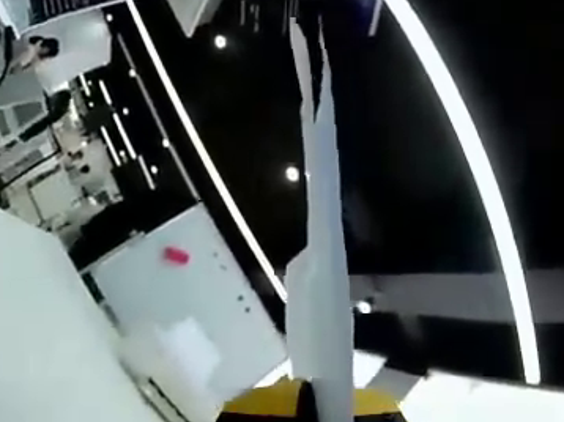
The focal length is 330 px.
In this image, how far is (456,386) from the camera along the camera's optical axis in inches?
105.06

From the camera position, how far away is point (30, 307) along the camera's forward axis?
1.170 feet

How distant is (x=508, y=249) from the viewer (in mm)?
1643

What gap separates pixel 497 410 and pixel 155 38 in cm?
618.1

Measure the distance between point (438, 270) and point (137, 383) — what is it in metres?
2.541

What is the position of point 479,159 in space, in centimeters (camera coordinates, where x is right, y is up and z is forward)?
(107.1, 29.3, 156.7)

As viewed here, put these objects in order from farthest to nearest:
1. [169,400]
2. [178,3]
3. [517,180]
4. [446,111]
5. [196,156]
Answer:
1. [196,156]
2. [178,3]
3. [517,180]
4. [446,111]
5. [169,400]

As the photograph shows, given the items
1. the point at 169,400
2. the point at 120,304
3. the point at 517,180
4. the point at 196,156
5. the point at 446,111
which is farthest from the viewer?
the point at 196,156

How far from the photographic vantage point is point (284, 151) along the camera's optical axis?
342.7 centimetres

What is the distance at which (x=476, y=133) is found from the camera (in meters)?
1.513

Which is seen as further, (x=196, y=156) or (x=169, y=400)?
(x=196, y=156)

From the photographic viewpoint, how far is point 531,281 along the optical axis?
1911 millimetres

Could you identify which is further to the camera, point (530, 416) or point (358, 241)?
point (358, 241)

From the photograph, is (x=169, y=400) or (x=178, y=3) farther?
(x=178, y=3)

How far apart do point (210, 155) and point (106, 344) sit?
3966mm

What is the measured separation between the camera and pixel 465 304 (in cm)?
248.7

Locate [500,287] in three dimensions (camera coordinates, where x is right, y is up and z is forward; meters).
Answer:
(1.709, -0.587, 2.151)

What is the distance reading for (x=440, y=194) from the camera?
2.306 m

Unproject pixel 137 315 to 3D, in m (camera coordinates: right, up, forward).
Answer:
(-0.607, -0.427, 1.244)

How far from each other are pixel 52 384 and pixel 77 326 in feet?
1.103

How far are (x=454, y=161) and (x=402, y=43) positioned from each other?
0.915 meters

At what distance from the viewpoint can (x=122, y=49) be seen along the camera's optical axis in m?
5.355

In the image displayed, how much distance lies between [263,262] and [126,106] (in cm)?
413.1
